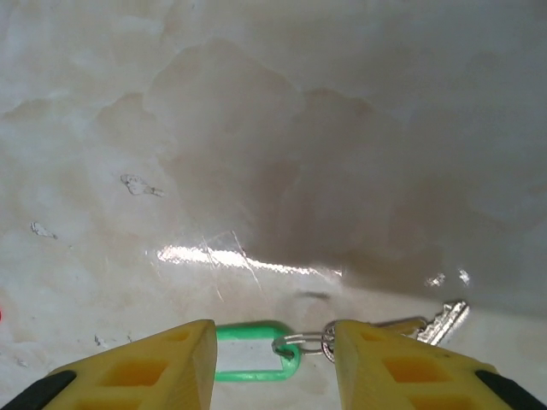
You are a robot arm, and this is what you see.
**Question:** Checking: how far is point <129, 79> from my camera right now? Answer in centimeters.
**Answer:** Approx. 10.5 centimeters.

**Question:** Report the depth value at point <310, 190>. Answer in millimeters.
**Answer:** Approx. 103 millimeters.

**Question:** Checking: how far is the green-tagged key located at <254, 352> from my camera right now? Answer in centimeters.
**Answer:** Approx. 12.7 centimeters.

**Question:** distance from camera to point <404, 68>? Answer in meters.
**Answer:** Approx. 0.087 meters.

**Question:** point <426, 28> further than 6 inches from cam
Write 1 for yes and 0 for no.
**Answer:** 0

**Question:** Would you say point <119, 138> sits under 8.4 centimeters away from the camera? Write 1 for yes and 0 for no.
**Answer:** 0

